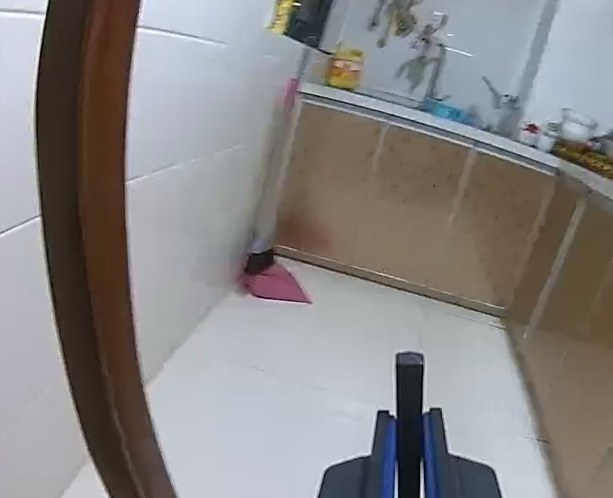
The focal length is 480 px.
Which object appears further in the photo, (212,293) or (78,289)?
(212,293)

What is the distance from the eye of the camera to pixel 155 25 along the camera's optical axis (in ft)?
2.674

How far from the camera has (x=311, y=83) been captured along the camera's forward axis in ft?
6.367

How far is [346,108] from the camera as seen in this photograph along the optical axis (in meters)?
1.967

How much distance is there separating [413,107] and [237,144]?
3.118 feet

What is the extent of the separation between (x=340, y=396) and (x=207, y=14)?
1.080 m

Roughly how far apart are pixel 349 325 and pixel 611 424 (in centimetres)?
102.9

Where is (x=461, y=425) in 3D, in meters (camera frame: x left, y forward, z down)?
(-0.452, 1.304, 0.523)

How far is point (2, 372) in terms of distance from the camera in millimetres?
633

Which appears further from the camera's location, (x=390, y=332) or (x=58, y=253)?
(x=390, y=332)

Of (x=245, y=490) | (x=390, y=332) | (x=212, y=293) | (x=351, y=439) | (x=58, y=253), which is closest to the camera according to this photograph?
(x=58, y=253)

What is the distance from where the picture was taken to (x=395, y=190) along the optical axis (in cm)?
201.7

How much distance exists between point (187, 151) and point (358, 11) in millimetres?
1622

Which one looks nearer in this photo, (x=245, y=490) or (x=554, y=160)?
(x=245, y=490)

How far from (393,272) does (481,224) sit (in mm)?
452

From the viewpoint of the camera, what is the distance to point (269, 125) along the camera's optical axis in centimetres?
167.6

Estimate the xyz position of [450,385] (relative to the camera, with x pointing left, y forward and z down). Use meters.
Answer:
(-0.473, 1.503, 0.453)

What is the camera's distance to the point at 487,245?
6.501 ft

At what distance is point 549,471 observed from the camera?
1118 millimetres

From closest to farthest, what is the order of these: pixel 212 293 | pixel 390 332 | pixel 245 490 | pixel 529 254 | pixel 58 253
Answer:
pixel 58 253 < pixel 245 490 < pixel 212 293 < pixel 390 332 < pixel 529 254

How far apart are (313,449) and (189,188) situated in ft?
2.385

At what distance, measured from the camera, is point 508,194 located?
1891 mm

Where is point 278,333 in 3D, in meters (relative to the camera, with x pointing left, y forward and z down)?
(0.098, 1.609, 0.282)
